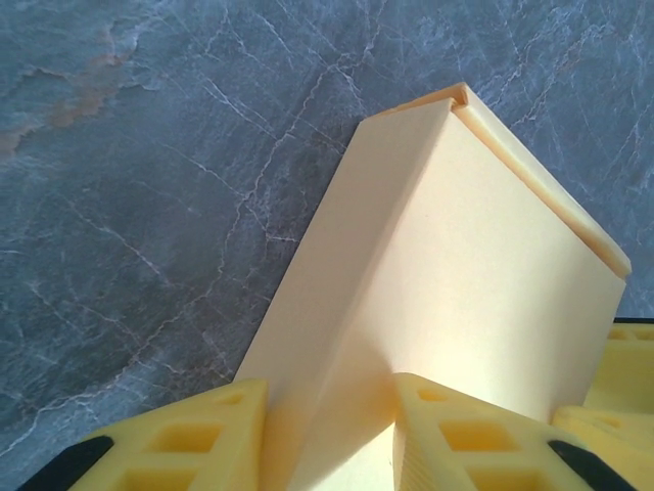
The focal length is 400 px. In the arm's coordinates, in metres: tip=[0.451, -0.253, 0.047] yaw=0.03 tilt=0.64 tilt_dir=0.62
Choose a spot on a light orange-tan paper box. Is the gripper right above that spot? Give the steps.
Light orange-tan paper box: at (448, 265)
Where the gripper would land: (327, 395)
Error right in the picture ≈ 0.028 m
Error up in the picture ≈ 0.029 m
Picture right, in the arm's axes = (cos(yaw), sin(yaw)) = (cos(0.03), sin(0.03)) = (1.000, 0.030)
Picture up, in the arm's axes = (-sin(yaw), cos(yaw)) = (-0.030, 1.000)
Move = error right × picture right + error up × picture up = 0.028 × (1.000, 0.030) + 0.029 × (-0.030, 1.000) = (0.027, 0.030) m
Goal = tip + move = (0.451, -0.253) + (0.027, 0.030) = (0.478, -0.223) m
Length of the move = √(0.027² + 0.030²) = 0.040 m
Lined up (within 0.02 m)? 0.040 ≥ 0.02, so no
